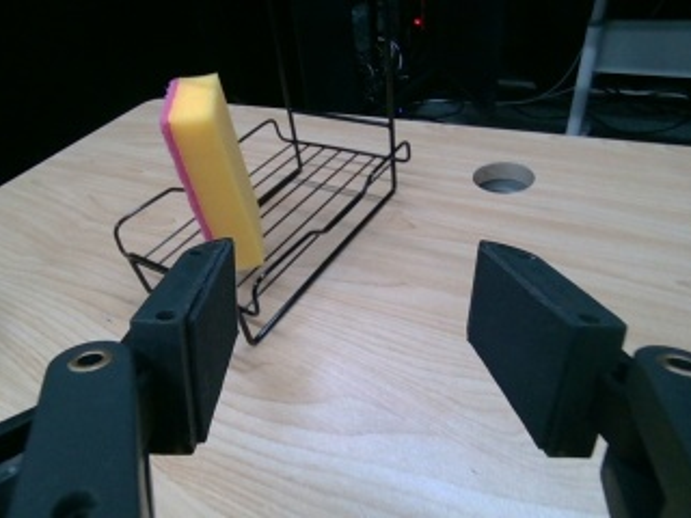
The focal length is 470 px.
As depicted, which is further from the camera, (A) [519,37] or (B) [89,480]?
(A) [519,37]

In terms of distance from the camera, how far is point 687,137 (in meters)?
1.635

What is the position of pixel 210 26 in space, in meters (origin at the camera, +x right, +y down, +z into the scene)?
(-0.373, -0.641, 1.269)

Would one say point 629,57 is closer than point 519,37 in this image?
Yes

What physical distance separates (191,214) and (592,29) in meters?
1.412

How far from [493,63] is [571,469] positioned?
1.465 m

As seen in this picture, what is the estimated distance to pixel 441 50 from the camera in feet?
5.631

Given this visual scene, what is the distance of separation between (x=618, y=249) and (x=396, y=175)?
0.174 metres

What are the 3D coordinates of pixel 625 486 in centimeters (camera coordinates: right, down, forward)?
(3.9, 3.2, 6.8)

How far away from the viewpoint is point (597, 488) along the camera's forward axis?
0.216 meters

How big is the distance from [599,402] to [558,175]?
1.209 ft

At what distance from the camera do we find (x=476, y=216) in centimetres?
37.6

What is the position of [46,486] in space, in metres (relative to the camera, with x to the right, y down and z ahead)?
(-0.030, 0.023, 0.045)

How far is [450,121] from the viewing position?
6.198 ft

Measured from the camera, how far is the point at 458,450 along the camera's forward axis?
0.775 feet

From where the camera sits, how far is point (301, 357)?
293mm

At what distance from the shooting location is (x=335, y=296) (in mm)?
329

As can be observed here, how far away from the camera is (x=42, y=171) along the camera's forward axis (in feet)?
1.852

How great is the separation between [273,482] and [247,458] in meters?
0.020

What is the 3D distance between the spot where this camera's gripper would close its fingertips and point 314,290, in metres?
0.226

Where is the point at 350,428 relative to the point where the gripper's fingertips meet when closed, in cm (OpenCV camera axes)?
(0.1, 8.5, 14.0)

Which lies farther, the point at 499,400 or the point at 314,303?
the point at 314,303

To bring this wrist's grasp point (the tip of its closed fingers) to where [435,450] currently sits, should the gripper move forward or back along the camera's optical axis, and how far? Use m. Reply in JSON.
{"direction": "forward", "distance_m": 0.126}

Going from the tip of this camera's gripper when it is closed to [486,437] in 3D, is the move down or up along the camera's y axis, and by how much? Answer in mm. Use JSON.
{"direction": "down", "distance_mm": 83}

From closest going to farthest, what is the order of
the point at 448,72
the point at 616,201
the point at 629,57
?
the point at 616,201
the point at 629,57
the point at 448,72

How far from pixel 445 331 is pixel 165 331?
0.245 metres

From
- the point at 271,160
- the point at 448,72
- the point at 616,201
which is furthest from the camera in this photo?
the point at 448,72
